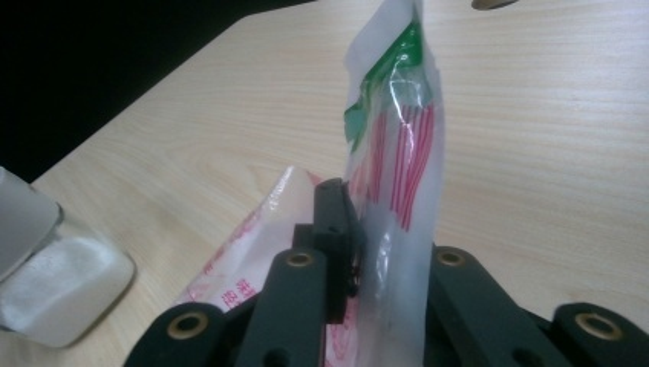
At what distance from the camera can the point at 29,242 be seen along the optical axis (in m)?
0.191

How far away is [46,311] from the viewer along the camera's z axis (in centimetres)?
20.7

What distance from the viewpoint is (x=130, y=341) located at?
0.680 ft

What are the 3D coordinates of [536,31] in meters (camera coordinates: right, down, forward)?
(0.162, -0.116, 0.252)

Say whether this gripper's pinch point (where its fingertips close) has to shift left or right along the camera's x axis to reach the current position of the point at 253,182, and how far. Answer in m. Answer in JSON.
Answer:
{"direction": "left", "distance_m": 0.066}

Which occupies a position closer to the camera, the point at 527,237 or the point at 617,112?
the point at 527,237

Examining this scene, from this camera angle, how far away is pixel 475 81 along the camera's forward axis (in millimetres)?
242

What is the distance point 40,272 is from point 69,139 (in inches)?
30.33

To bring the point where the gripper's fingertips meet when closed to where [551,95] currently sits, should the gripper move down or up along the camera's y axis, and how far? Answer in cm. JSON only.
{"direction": "up", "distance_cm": 6.0}

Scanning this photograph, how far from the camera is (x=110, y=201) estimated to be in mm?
356

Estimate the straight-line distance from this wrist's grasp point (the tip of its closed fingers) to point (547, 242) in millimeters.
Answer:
99

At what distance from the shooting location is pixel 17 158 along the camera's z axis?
0.815 meters

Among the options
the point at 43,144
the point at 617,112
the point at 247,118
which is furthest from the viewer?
the point at 43,144

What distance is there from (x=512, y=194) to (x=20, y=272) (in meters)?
0.277

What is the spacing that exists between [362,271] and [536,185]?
0.136m

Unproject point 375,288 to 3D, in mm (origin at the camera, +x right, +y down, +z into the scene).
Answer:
(11, 22, 69)

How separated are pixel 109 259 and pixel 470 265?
0.246 metres

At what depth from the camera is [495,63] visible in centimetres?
24.7

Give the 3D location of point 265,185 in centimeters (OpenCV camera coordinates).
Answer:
(-4.6, 0.2, 26.0)

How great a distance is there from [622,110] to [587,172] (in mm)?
47

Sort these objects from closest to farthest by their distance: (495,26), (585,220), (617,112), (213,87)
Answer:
(585,220), (617,112), (495,26), (213,87)

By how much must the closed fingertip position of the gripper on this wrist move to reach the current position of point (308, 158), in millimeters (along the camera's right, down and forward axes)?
(-21, -26, 149)

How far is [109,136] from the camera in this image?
0.510 metres

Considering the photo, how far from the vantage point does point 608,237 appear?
13.8 centimetres

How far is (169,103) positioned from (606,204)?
20.44 inches

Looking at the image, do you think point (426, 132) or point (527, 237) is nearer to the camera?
point (426, 132)

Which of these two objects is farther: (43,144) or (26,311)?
(43,144)
